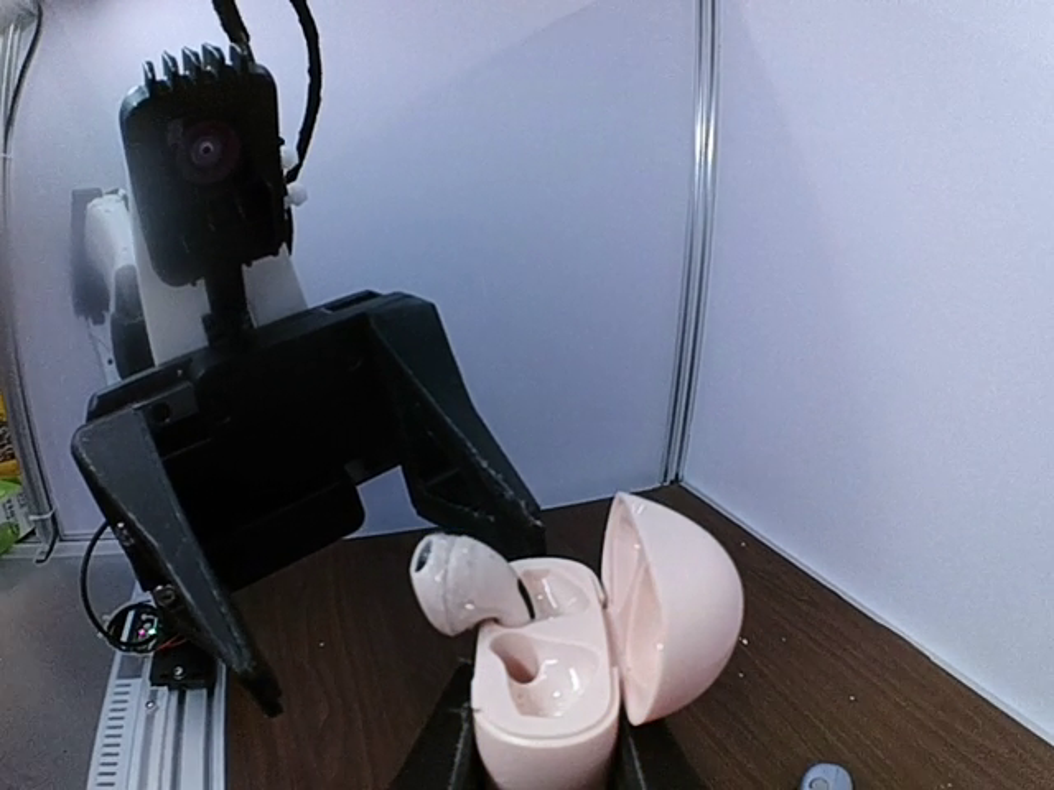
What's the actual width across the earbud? 17 mm
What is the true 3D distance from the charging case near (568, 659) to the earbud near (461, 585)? 20 mm
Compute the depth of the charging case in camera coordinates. 75 mm
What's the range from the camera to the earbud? 81 mm
